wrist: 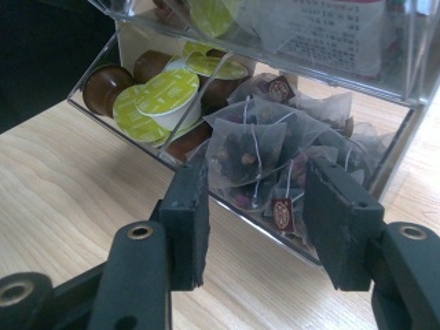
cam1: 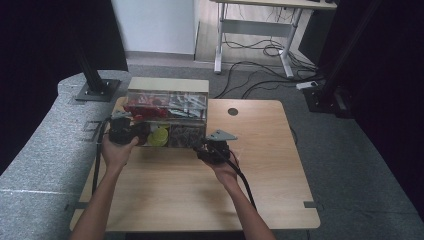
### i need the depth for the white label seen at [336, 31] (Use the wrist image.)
The white label seen at [336, 31] sits 123mm from the camera.

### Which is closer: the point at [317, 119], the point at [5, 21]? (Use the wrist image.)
Of the point at [317, 119] and the point at [5, 21], the one in front from the camera's view is the point at [317, 119].

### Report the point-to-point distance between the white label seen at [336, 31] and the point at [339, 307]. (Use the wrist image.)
The Euclidean distance from the white label seen at [336, 31] to the point at [339, 307] measures 170mm.

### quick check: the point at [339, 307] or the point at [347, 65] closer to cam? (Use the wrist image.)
In the comparison between the point at [339, 307] and the point at [347, 65], the closer to the camera is the point at [347, 65].

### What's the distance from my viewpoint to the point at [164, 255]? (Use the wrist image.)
The estimated depth of the point at [164, 255] from the camera is 63mm.

